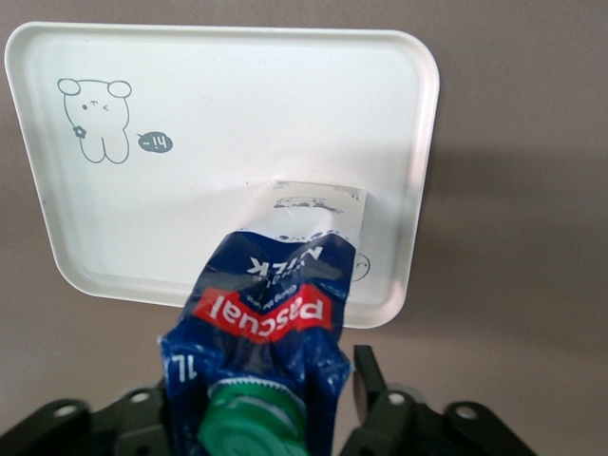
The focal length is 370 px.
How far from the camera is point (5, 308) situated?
1.218 feet

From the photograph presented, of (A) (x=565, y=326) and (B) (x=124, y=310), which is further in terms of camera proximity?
(B) (x=124, y=310)

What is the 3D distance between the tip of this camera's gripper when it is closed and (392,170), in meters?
0.16

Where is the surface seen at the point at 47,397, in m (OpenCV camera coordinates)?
(-0.293, 0.191, 0.413)

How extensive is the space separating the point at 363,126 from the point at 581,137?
143 mm

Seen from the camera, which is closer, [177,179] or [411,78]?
[411,78]

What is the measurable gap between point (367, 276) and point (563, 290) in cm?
15.1

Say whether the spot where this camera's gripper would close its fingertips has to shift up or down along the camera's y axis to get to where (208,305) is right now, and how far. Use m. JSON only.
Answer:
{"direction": "up", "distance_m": 0.034}

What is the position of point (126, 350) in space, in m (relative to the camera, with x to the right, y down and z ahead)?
(-0.181, 0.122, 0.368)

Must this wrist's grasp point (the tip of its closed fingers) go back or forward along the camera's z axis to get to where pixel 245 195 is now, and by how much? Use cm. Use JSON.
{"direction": "forward", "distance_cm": 12.3}

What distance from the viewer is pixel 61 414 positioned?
10.3cm

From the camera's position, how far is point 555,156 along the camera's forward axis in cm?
24.6

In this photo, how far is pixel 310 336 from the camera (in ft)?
0.37

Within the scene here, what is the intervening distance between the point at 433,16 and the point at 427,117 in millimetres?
60

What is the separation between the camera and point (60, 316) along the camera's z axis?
36.4cm

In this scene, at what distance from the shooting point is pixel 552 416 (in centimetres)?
32.4

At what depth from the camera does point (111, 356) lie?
37.5cm

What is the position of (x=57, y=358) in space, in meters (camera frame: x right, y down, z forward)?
(-0.265, 0.138, 0.388)

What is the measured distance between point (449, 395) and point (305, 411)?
27.5 cm

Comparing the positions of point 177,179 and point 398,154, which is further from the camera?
point 177,179

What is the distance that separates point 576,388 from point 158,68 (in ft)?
1.38

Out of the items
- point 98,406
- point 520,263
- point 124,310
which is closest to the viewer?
point 520,263

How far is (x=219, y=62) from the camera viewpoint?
253 millimetres

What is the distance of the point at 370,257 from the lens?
0.28 m

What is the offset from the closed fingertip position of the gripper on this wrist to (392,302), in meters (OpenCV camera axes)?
(0.079, -0.002, 0.128)

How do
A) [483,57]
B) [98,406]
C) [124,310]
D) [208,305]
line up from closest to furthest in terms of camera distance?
[208,305] < [483,57] < [124,310] < [98,406]

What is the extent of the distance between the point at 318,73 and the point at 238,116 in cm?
6.4
